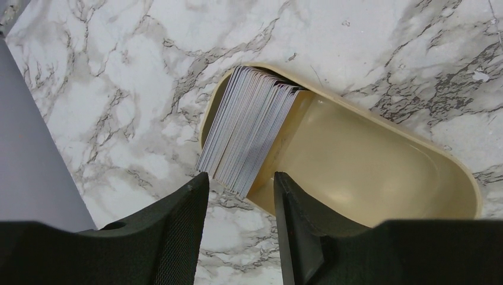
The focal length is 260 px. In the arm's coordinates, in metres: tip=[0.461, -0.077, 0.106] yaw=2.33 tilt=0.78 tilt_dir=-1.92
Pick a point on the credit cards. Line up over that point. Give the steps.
Credit cards: pixel (249, 127)
Spot straight below the gripper: (260, 165)
Offset right in the picture ~ -0.008 m
Offset up in the picture ~ 0.025 m
Picture right, in the arm's axes = (cos(yaw), sin(yaw)) = (cos(2.33), sin(2.33)) = (-0.688, 0.725)
Picture up, in the arm's axes = (-sin(yaw), cos(yaw)) = (-0.725, -0.688)
Move = offset right * picture right + offset up * picture up = -0.008 * (-0.688, 0.725) + 0.025 * (-0.725, -0.688) = (-0.013, -0.023) m
Goal = tip + move = (0.461, -0.077) + (-0.013, -0.023) = (0.448, -0.100) m
Length of the move = sqrt((-0.013)**2 + (-0.023)**2) = 0.026 m
Already lined up (within 0.02 m)? 0.026 >= 0.02, so no
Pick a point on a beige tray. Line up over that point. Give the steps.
Beige tray: pixel (457, 172)
Spot straight below the gripper: (260, 165)
Offset right in the picture ~ 0.119 m
Offset up in the picture ~ 0.000 m
Picture right, in the arm's axes = (cos(yaw), sin(yaw)) = (cos(2.33), sin(2.33)) = (-0.688, 0.725)
Picture up, in the arm's axes = (-sin(yaw), cos(yaw)) = (-0.725, -0.688)
Move = offset right * picture right + offset up * picture up = 0.119 * (-0.688, 0.725) + 0.000 * (-0.725, -0.688) = (-0.082, 0.086) m
Goal = tip + move = (0.461, -0.077) + (-0.082, 0.086) = (0.379, 0.009) m
Length of the move = sqrt((-0.082)**2 + 0.086**2) = 0.119 m
Already lined up (within 0.02 m)? 0.119 >= 0.02, so no
